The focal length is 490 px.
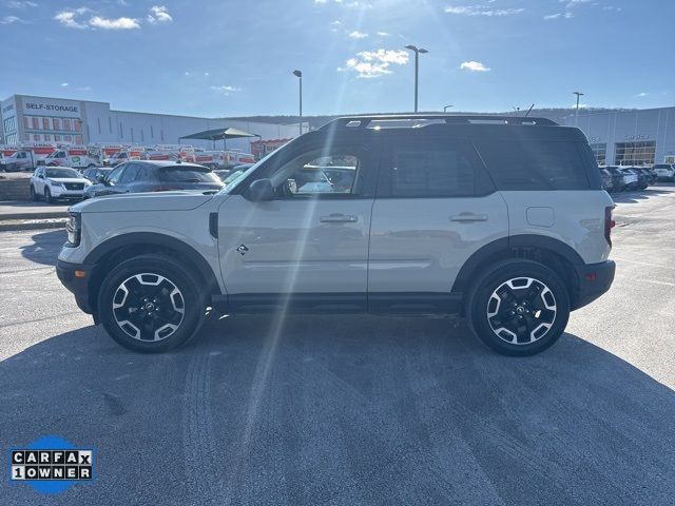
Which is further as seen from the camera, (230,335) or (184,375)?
(230,335)

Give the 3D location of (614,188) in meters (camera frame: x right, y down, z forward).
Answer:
(16.31, -3.82, 29.06)

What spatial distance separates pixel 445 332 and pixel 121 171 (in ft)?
30.5

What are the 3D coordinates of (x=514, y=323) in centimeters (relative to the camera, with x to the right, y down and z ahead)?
(150, 60, 420)

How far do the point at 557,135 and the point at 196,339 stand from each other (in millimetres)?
3712

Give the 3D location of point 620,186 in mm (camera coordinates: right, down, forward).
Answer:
(16740, -3959, 29156)

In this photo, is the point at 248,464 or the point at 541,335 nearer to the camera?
the point at 248,464

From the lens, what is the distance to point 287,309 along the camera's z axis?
421cm

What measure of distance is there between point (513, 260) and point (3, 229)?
1305 cm

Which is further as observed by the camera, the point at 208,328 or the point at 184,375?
the point at 208,328

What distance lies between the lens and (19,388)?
3.62m

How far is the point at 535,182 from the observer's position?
13.7 ft

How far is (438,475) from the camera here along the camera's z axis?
261 cm

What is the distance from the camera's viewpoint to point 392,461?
2.75 m

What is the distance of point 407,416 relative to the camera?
10.6 feet

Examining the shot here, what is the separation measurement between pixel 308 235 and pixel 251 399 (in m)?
1.36

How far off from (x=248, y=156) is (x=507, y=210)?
41.4 meters

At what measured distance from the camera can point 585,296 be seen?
4242 mm

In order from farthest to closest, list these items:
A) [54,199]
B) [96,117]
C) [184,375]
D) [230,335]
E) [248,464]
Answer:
1. [96,117]
2. [54,199]
3. [230,335]
4. [184,375]
5. [248,464]

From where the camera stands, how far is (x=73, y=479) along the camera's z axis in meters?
2.61

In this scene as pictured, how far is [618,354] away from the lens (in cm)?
431

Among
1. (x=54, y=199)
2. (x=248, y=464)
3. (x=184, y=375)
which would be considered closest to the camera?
(x=248, y=464)

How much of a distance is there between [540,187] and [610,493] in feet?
8.07
